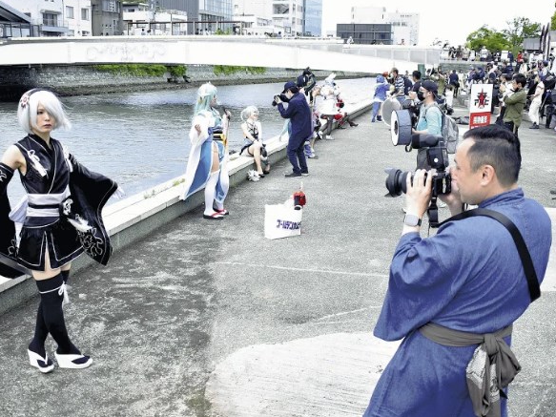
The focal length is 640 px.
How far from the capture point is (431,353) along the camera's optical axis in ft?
7.39

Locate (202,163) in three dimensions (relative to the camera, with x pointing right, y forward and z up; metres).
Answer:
(-0.99, 8.37, 0.59)

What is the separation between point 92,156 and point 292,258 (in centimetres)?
1639

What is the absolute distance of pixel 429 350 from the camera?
2.26m

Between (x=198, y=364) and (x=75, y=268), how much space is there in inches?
84.6

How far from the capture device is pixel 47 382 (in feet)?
13.5

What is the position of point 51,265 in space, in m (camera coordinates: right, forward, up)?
(-1.50, 4.18, -0.38)

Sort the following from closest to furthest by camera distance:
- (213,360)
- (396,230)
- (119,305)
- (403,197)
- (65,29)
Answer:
(213,360) → (119,305) → (396,230) → (403,197) → (65,29)

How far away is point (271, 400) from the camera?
3993 millimetres

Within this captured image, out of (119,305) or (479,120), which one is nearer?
(119,305)

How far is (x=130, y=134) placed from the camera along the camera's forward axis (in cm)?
2771

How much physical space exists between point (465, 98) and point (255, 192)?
22.5 metres

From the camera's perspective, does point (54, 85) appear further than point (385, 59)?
Yes

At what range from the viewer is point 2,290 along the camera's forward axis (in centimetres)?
496

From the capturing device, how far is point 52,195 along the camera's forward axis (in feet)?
13.7

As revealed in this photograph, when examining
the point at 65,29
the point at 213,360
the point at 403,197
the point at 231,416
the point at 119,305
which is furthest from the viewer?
the point at 65,29

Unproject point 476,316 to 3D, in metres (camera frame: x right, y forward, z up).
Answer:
(0.67, 2.19, -0.36)

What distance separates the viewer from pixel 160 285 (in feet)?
19.4

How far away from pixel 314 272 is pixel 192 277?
1.22 meters

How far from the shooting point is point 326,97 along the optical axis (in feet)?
56.0

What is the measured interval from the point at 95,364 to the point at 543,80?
2016 centimetres

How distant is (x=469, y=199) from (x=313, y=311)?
328 centimetres

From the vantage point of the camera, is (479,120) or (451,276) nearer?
(451,276)
